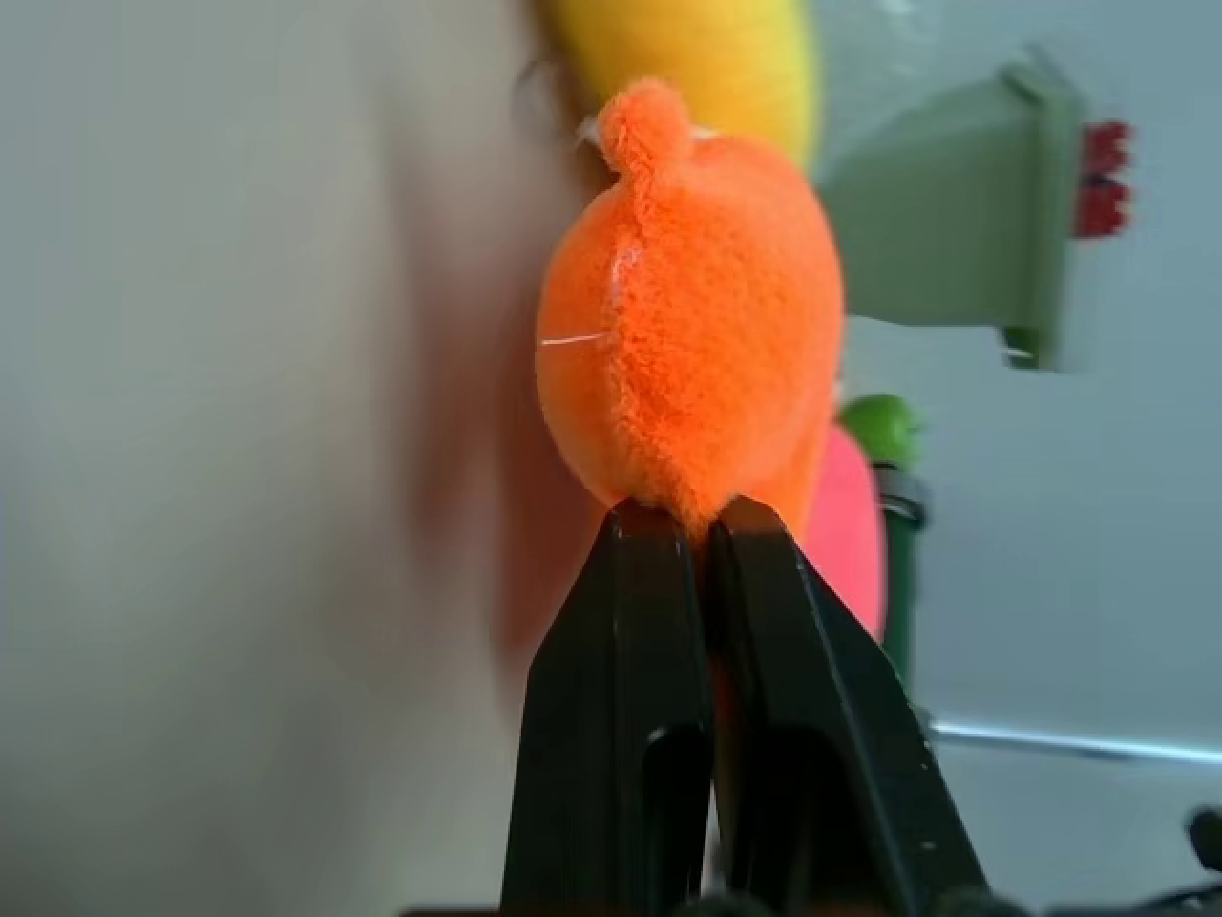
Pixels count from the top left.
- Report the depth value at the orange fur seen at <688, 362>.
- 8.7 cm.
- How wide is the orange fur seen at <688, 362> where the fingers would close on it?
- 4.1 cm.
